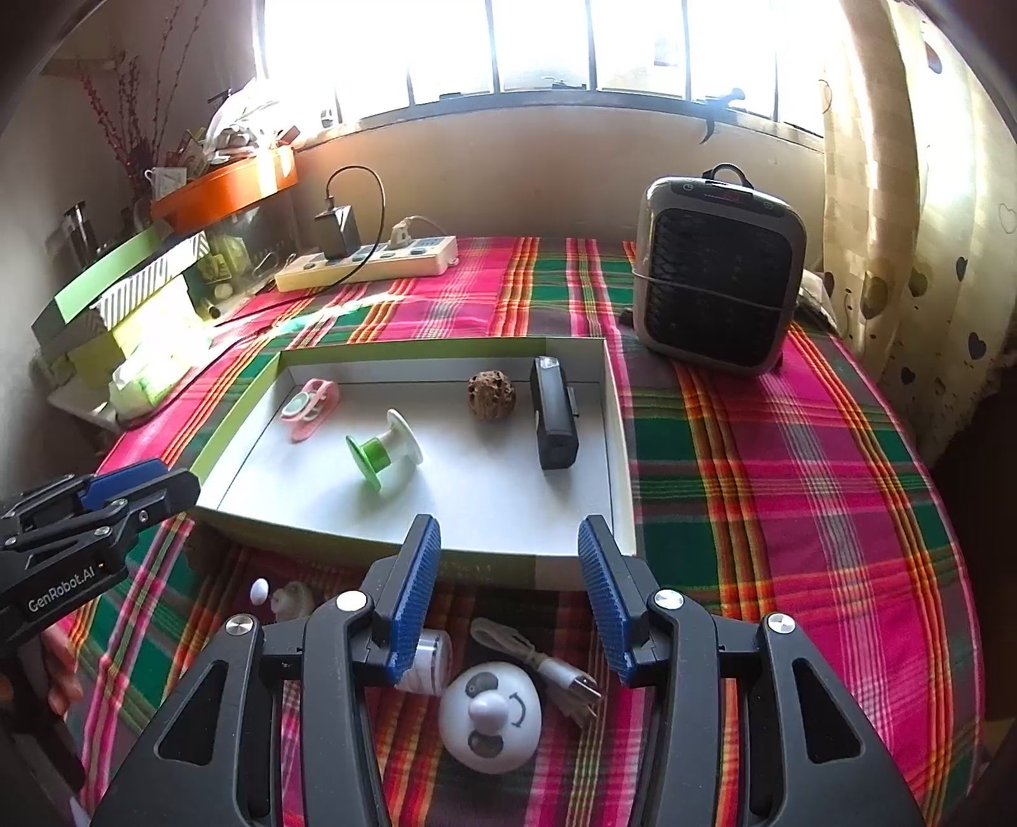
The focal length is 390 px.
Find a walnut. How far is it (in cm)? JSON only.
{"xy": [491, 395], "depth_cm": 22.0}
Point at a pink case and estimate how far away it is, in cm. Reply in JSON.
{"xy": [316, 400], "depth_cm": 23.8}
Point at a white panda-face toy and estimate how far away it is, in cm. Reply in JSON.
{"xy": [490, 716], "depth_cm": 10.5}
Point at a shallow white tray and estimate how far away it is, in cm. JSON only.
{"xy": [620, 446], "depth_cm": 17.6}
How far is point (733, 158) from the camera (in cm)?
38.8
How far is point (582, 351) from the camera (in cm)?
23.8
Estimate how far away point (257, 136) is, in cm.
36.5
